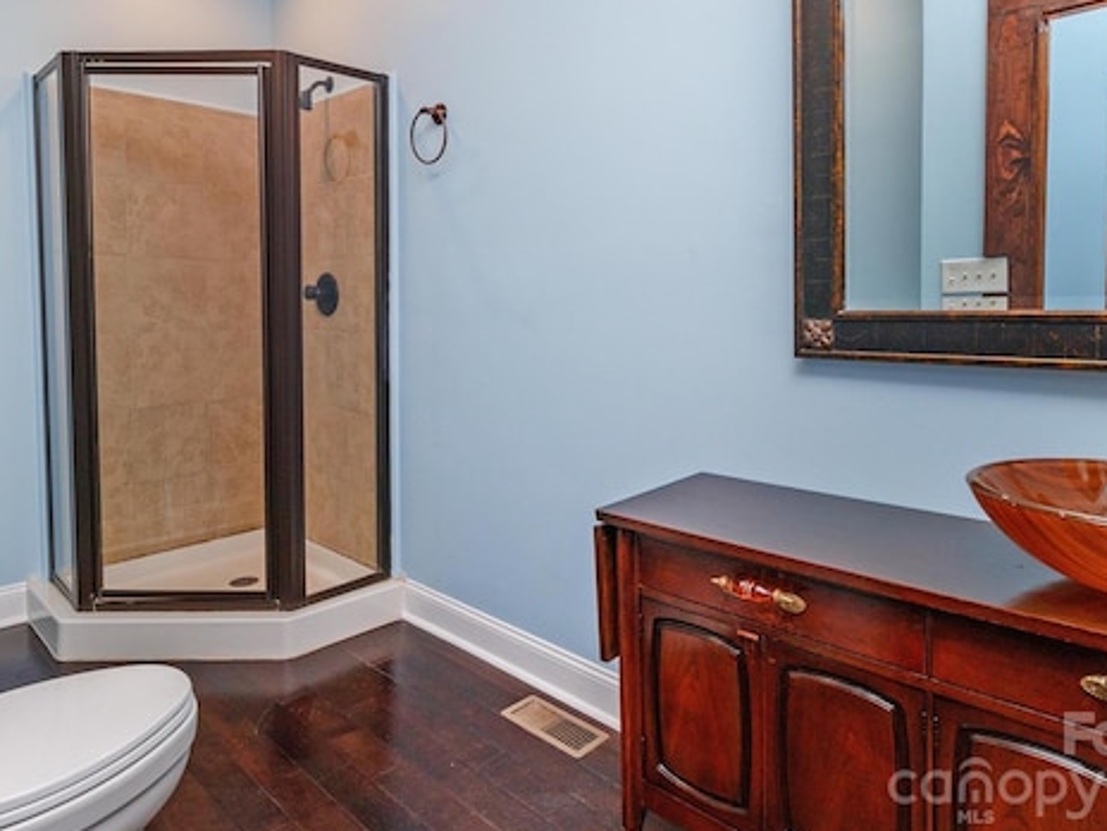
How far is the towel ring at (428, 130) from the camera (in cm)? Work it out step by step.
Edges: (428, 104), (428, 166)
True size: about 21.3 cm
Size in pixels = 166 - 104 = 62 px
Focal length: about 760 px
Distance from the camera = focal length * true size / size in pixels = 760 * 21.3 / 62 = 261.1 cm
